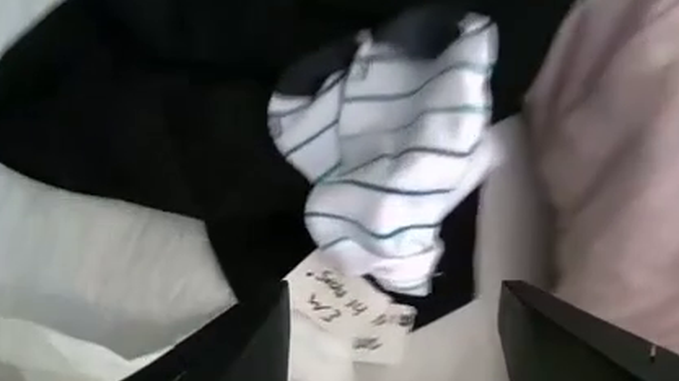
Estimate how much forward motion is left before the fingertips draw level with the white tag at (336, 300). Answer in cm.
15.1
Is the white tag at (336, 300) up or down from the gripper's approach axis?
down
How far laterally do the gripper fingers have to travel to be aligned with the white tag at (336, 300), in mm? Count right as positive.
-15
